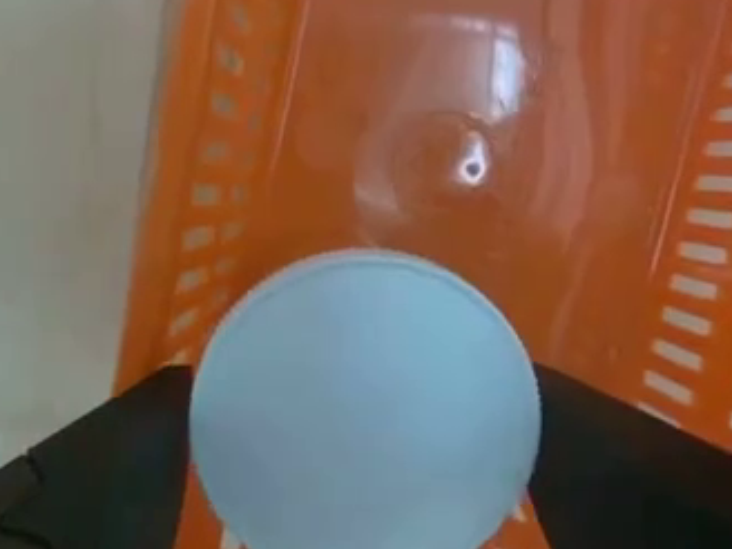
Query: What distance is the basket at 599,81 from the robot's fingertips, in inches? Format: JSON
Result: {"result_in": 3.6}
